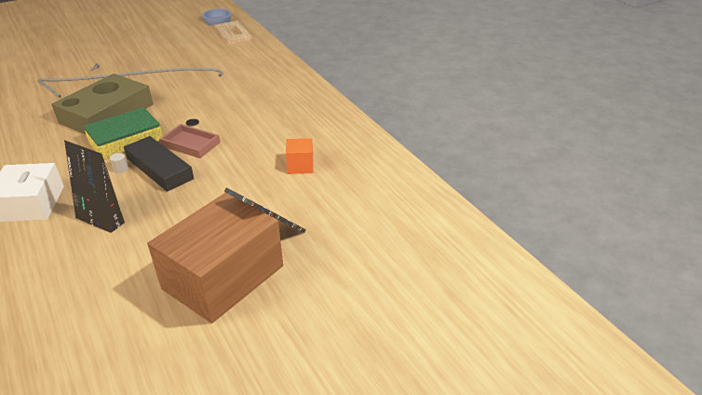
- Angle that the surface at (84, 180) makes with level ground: 77°
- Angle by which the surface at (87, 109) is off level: 0°
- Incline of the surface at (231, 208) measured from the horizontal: 0°
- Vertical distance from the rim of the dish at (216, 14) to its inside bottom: 0.013 m
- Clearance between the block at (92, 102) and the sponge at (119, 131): 0.008 m
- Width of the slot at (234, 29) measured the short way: 0.016 m
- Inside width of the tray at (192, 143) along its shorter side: 0.040 m
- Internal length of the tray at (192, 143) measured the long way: 0.063 m
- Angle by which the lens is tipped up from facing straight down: 52°
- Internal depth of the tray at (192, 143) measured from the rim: 0.009 m
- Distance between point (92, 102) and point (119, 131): 0.098 m
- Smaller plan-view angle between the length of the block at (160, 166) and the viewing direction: 43°
